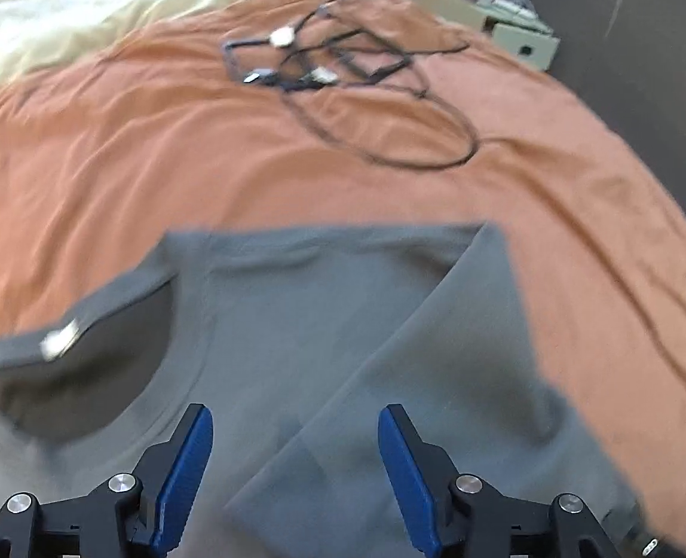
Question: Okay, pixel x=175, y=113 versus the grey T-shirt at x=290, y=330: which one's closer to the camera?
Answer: The grey T-shirt at x=290, y=330

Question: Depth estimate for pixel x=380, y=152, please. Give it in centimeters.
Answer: 27.7 centimeters

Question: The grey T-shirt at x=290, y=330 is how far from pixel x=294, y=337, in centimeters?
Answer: 0.4 centimeters

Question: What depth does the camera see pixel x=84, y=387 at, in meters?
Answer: 0.150 meters

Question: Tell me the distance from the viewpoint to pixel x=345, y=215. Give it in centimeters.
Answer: 23.8 centimeters

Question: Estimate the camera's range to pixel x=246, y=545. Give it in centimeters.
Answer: 12.8 centimeters

